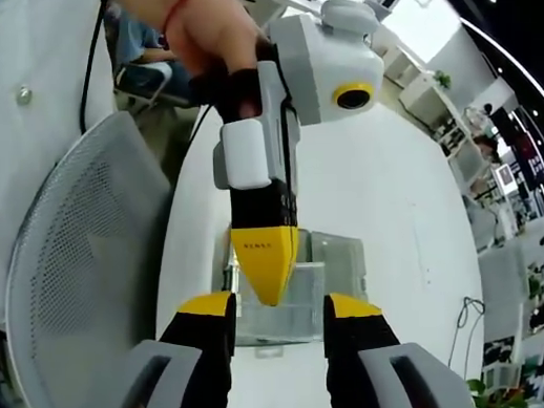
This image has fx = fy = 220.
front-most of the box at (337, 255), the spot at (448, 86):
the box at (337, 255)
the spot at (256, 45) depth:
4 inches
distance camera to the spot at (419, 320):
15 inches
